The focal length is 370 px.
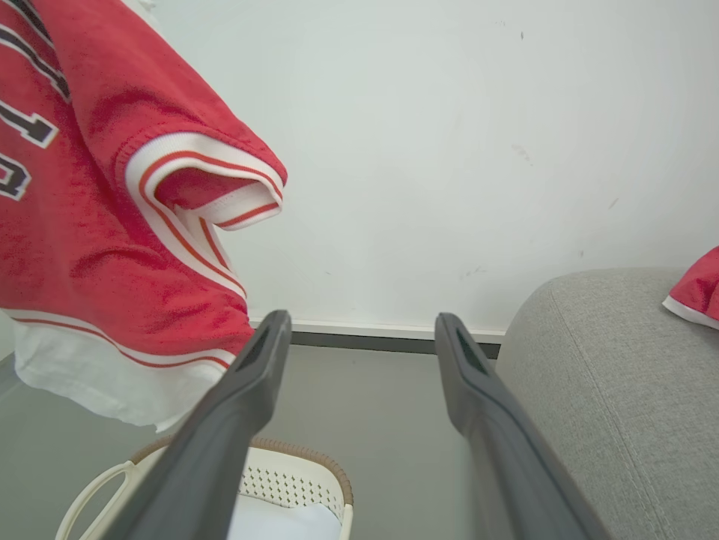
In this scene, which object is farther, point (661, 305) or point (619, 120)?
point (619, 120)

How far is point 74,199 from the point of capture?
17.0 cm

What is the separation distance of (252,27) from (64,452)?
0.810m

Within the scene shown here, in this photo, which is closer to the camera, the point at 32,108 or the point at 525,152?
the point at 32,108

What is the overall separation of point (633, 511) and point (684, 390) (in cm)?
10.1

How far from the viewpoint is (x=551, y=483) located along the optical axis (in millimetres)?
57

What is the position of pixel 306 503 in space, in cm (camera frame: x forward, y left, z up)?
(47.5, 7.3, -31.9)

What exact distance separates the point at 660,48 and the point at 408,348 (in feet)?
2.142

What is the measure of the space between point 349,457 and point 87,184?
566 mm

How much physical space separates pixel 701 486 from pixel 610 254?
0.532 meters

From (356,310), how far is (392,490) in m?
0.366

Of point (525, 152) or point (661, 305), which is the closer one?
point (661, 305)

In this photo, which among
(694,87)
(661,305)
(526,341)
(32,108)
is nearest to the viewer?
(32,108)

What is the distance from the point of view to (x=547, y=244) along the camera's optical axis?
0.654 metres

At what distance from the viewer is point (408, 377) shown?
756mm

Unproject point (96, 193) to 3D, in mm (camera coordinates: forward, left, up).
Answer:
(175, 124, 36)

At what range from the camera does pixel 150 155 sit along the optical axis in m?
0.162

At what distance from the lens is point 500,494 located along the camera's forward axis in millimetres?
60

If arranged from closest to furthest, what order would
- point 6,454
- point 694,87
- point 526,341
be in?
point 526,341 < point 694,87 < point 6,454

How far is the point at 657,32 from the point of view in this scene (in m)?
0.494

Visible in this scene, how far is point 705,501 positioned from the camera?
18.5 cm

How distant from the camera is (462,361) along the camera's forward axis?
0.286ft

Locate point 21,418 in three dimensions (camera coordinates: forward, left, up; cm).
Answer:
(71.6, 70.0, -30.5)
